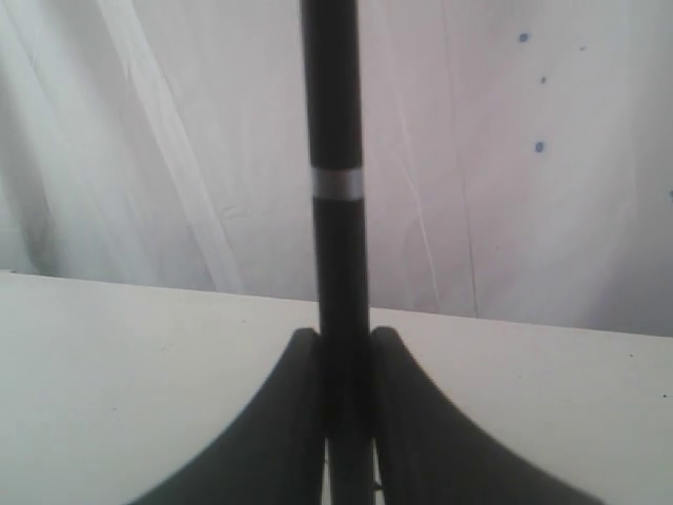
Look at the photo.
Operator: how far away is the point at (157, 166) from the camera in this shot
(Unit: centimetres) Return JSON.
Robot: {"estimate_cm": 78.4}
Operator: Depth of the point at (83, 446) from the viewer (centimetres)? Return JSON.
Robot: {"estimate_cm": 46.5}
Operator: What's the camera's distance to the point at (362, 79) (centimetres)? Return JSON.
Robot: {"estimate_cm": 56.2}
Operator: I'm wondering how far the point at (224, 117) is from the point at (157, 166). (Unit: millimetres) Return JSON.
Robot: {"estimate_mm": 171}
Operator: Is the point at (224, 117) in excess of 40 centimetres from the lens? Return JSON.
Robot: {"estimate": true}
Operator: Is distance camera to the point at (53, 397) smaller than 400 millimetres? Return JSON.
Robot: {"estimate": false}
